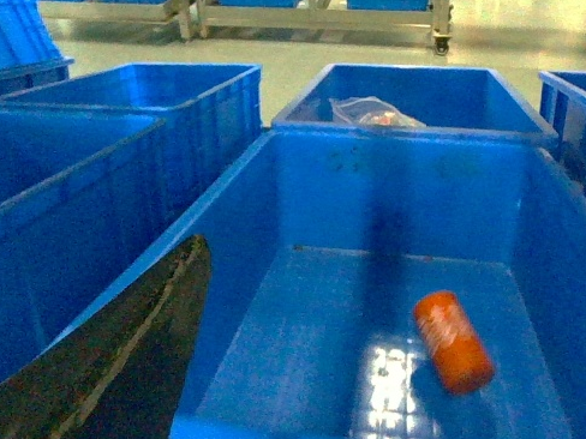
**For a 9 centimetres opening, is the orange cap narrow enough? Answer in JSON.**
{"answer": true}

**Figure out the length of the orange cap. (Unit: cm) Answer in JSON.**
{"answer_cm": 8.9}

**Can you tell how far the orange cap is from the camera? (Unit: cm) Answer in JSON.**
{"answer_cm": 42.4}

